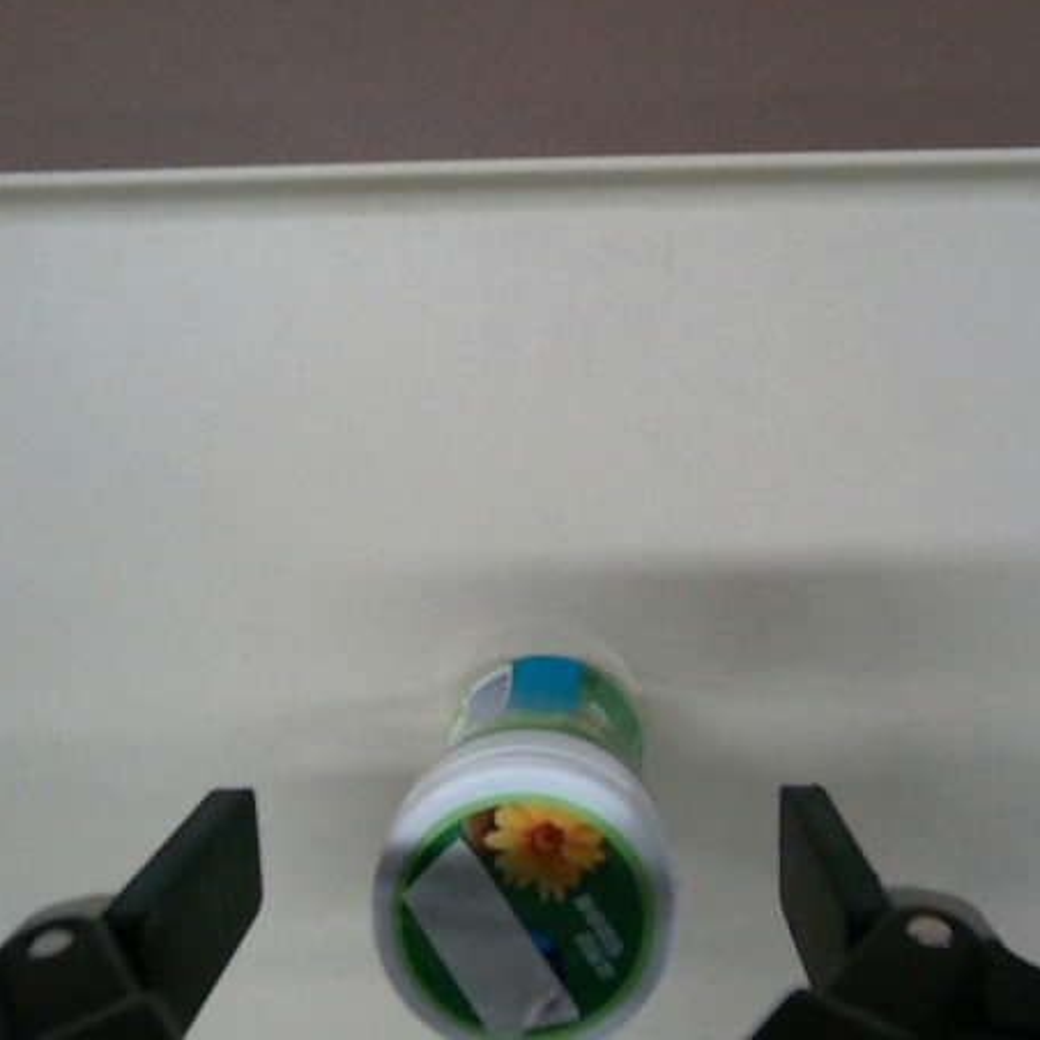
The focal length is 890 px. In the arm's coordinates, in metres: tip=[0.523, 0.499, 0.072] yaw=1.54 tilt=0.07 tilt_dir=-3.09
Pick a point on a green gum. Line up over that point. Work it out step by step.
Green gum: at (528, 893)
Spot straight below the gripper: (523, 793)
Gap right in the picture ≈ 0.001 m
Gap up in the picture ≈ -0.017 m
Picture right, in the arm's axes = (cos(yaw), sin(yaw)) = (cos(1.54), sin(1.54)) = (0.031, 1.000)
Picture up, in the arm's axes = (-sin(yaw), cos(yaw)) = (-1.000, 0.031)
Move = gap right · picture right + gap up · picture up = 0.001 · (0.031, 1.000) + (-0.017) · (-1.000, 0.031) = (0.017, 0.000) m
Target = tip + move = (0.523, 0.499) + (0.017, 0.000) = (0.540, 0.499) m
Length of the move = √(0.017² + 0.000²) = 0.017 m
Lined up already (within 0.02 m)? 0.017 < 0.02, so yes
